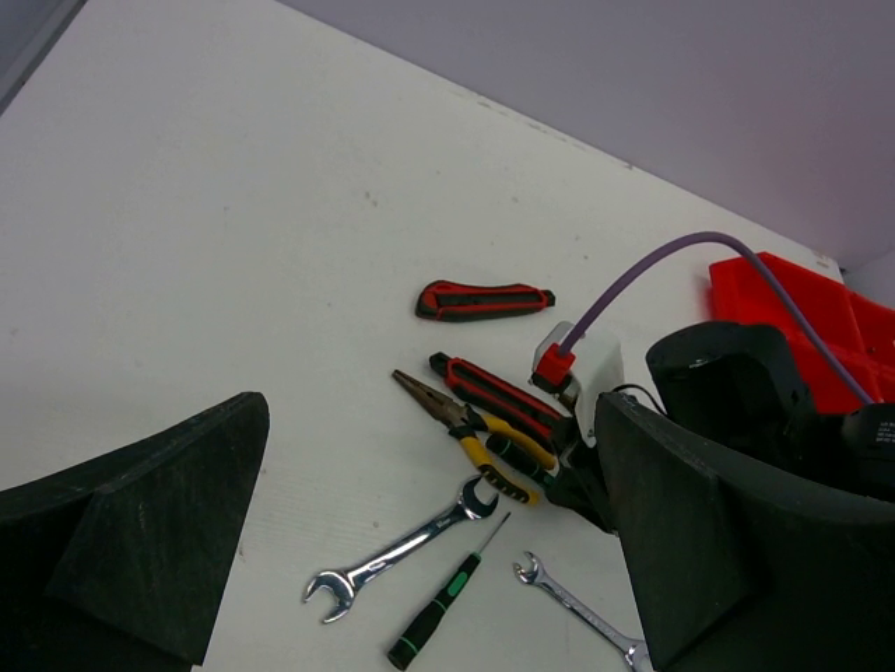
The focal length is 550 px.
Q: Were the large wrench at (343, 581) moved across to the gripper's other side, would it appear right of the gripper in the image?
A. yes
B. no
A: A. yes
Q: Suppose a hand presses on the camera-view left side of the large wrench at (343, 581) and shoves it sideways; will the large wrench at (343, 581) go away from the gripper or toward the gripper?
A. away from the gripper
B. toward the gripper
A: B. toward the gripper
